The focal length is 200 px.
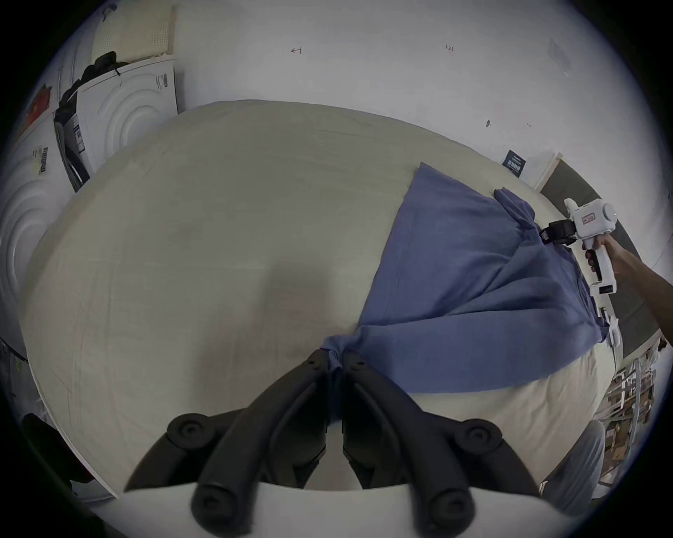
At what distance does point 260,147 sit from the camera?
274 millimetres

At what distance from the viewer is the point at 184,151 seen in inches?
10.11

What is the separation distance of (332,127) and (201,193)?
36.3cm

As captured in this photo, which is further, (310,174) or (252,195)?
(310,174)

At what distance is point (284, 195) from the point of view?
19.8cm

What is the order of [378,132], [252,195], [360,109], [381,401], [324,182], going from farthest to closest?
[360,109] > [378,132] > [324,182] > [252,195] > [381,401]

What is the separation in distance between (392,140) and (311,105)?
1.624 ft

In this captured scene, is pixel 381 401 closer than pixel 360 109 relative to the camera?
Yes

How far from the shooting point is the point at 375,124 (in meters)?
0.53

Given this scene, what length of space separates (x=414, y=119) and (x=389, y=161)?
0.73m

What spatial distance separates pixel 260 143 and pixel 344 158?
0.504ft

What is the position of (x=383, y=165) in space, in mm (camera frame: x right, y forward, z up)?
(75, 287, 168)

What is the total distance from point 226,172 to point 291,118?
1.159 ft

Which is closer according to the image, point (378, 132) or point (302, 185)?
point (302, 185)

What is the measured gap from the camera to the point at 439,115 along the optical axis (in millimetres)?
680

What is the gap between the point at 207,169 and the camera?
8.61 inches

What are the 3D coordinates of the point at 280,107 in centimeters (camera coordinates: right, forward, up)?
(-21.0, 55.3, 60.4)

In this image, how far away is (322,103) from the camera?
0.70m

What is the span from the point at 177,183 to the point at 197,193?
0.06m

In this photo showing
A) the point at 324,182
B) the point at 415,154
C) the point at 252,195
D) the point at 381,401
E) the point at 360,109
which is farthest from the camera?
the point at 360,109

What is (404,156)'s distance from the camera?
0.34m

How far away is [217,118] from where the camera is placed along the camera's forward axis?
415 millimetres

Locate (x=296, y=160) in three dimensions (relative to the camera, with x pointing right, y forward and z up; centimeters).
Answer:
(-5.8, 25.3, 15.7)
